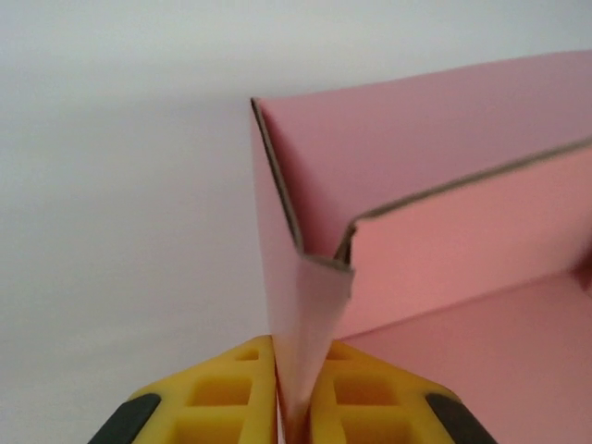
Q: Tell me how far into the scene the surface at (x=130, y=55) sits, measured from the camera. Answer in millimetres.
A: In camera coordinates, the surface at (x=130, y=55) has a depth of 277 millimeters.
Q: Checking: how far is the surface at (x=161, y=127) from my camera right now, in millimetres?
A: The picture puts the surface at (x=161, y=127) at a depth of 259 millimeters.
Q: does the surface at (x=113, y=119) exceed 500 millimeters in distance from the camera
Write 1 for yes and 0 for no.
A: 0
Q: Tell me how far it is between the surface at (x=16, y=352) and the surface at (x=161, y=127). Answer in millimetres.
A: The estimated distance from the surface at (x=161, y=127) to the surface at (x=16, y=352) is 162 millimeters.
